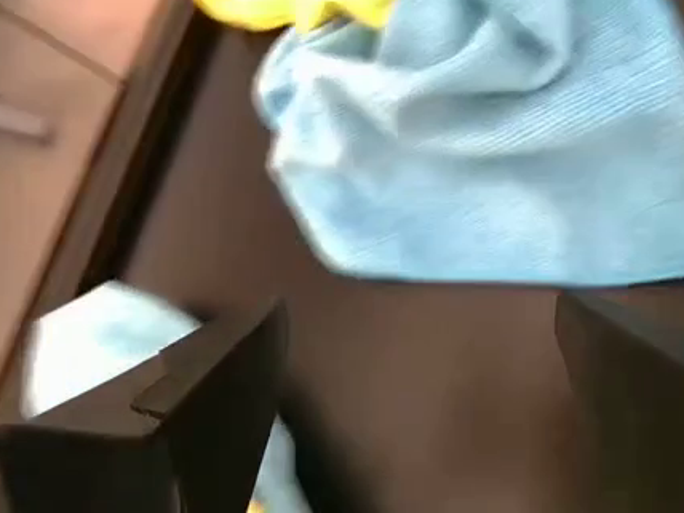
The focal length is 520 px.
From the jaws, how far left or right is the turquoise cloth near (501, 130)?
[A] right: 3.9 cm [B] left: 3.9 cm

A

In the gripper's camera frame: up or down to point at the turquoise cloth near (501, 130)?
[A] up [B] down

A

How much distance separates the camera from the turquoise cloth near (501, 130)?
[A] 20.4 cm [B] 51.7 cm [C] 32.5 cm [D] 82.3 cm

A

